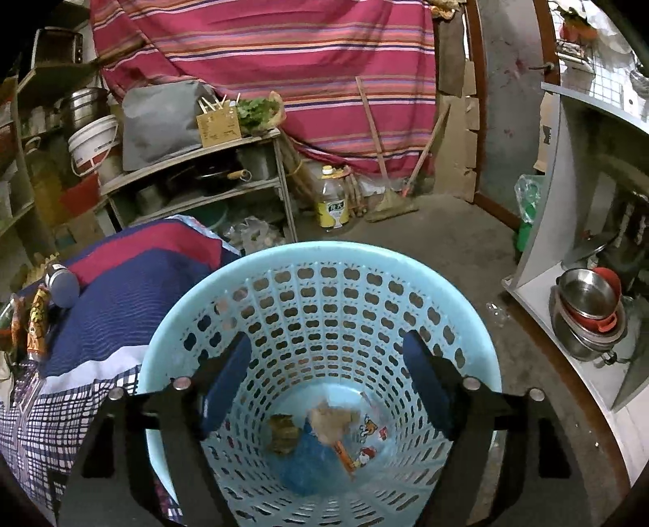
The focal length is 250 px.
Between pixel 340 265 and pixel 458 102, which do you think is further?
pixel 458 102

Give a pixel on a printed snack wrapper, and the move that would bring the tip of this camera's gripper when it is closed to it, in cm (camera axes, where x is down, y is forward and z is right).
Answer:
[365, 438], offset (17.6, 12.3, 4.8)

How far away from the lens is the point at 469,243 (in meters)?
1.076

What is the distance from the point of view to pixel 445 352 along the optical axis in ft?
0.592

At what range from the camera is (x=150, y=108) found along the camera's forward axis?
0.645 m

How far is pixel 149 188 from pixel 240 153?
42.7 cm

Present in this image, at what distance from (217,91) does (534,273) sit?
1.500 meters

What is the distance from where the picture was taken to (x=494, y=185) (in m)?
1.194

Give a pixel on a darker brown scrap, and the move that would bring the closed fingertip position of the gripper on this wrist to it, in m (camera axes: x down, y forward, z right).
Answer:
(284, 434), offset (0.175, 0.131, -0.053)

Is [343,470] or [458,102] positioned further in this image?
[458,102]

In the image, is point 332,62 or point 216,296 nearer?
point 216,296

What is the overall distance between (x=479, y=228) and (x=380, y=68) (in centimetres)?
104.7

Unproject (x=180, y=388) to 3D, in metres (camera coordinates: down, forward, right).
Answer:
(0.042, 0.068, -0.050)

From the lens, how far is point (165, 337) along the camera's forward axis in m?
0.158

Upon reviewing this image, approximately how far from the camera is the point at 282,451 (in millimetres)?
240

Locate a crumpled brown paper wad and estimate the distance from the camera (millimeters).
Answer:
[331, 420], 270 millimeters

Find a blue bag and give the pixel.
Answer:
[308,462]

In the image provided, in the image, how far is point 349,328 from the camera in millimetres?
287

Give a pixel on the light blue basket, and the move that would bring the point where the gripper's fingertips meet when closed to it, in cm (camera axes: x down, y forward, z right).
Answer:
(227, 284), offset (-2.0, 8.9, -9.1)

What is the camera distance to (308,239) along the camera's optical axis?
1197 millimetres

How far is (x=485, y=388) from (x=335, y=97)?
1391 millimetres

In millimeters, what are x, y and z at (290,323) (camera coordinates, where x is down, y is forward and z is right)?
(66, 281, -40)
